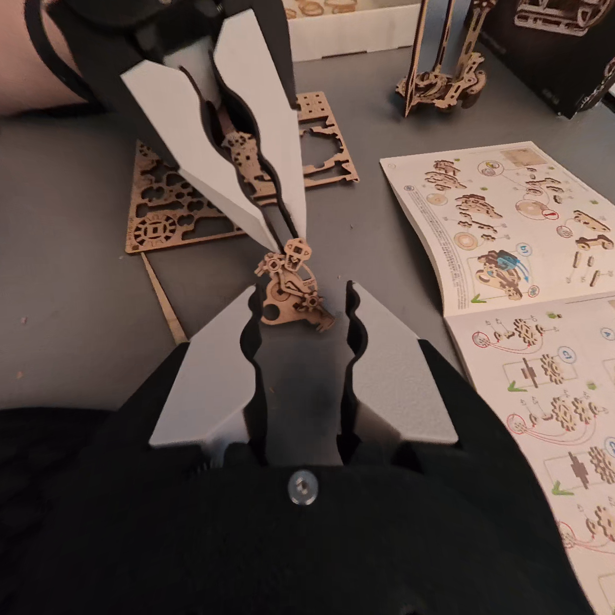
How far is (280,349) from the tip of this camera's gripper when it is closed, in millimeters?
42

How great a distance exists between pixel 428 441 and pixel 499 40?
432 mm

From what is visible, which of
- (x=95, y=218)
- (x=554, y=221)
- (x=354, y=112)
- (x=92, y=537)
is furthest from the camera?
(x=354, y=112)

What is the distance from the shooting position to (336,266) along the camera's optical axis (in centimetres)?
18.4

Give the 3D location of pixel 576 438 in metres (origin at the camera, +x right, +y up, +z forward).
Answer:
(0.143, -0.070, 0.137)

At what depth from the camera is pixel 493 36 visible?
288mm

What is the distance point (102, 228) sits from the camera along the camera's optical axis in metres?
0.199

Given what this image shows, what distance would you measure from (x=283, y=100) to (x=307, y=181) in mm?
89

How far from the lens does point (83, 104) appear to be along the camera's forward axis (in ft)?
0.800

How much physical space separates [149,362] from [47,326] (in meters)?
0.075

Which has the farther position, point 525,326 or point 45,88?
point 45,88

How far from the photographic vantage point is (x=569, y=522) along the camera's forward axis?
0.404ft

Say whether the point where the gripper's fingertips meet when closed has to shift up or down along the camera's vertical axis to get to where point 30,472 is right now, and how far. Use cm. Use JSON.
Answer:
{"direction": "down", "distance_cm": 8.7}

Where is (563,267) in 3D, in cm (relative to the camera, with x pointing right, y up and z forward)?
(16.6, 2.6, 16.8)

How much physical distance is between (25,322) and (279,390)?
6.78 inches

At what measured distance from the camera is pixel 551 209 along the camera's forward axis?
0.183m

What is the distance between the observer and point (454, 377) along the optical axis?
0.256 ft

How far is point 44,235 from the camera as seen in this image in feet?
0.642

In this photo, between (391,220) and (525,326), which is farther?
(391,220)

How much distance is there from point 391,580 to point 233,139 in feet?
0.941

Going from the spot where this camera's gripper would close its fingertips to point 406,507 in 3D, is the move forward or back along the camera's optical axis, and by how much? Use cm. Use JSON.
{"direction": "back", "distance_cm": 10.6}

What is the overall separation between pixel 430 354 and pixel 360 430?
1.40 inches

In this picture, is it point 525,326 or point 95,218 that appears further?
point 95,218

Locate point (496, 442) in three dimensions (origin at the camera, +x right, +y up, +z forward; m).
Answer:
(0.045, -0.032, 0.061)

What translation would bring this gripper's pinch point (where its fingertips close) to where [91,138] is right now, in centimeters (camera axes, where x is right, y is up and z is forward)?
(-20.1, 14.5, 8.9)

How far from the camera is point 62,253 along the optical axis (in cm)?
18.9

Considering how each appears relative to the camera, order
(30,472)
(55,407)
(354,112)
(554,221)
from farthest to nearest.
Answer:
(354,112)
(554,221)
(55,407)
(30,472)
